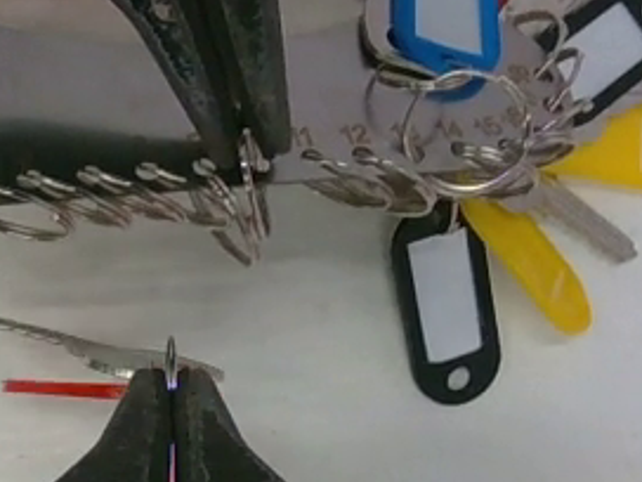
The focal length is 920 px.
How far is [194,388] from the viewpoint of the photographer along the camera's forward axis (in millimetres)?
128

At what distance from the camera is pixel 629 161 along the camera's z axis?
9.09 inches

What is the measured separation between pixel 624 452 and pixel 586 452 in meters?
0.010

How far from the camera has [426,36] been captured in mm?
180

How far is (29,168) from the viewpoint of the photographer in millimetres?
148

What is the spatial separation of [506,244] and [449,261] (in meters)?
0.014

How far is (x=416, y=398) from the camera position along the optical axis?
219 mm

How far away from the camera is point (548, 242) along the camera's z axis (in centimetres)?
22.5

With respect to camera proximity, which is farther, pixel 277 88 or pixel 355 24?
pixel 355 24

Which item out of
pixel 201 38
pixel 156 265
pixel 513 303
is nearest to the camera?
pixel 201 38

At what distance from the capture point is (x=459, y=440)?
0.222 metres

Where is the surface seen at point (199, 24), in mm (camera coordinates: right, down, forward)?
(-16, -29, 122)

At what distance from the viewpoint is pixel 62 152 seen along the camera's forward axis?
0.151 metres

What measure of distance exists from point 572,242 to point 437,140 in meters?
0.072

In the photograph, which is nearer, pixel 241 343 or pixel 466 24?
pixel 466 24

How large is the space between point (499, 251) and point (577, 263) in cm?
2.4

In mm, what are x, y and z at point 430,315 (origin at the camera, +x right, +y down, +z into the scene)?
(25, 17, 217)

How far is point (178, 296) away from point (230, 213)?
4.8 cm

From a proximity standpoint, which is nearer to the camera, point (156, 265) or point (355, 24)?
point (355, 24)

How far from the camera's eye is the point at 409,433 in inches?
8.58

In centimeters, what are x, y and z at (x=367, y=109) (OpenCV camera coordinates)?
(0.8, -2.4, 17.2)

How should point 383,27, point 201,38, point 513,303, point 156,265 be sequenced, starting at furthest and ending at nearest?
1. point 513,303
2. point 156,265
3. point 383,27
4. point 201,38

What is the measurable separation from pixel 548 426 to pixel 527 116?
3.25 inches
